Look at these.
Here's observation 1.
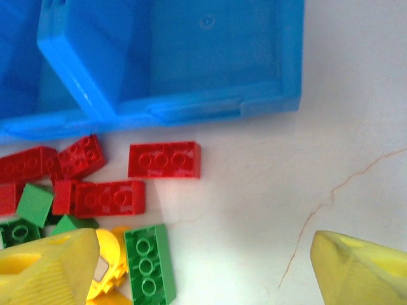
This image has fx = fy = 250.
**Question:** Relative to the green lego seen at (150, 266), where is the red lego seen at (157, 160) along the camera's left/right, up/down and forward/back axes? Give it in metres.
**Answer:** Right by 0.005 m, up by 0.091 m and forward by 0.009 m.

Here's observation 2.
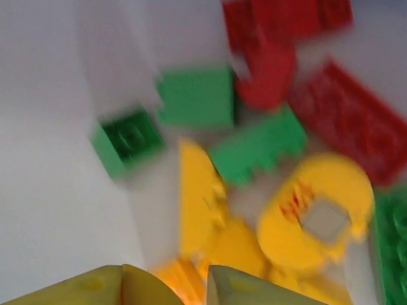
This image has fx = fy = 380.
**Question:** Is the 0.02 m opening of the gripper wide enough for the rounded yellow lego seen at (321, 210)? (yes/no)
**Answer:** No.

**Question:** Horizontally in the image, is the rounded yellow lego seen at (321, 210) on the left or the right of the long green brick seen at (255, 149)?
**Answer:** Right.

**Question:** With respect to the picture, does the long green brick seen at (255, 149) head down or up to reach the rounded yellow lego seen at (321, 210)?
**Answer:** Down.

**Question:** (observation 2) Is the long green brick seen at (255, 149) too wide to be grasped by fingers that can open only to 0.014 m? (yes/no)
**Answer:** Yes.

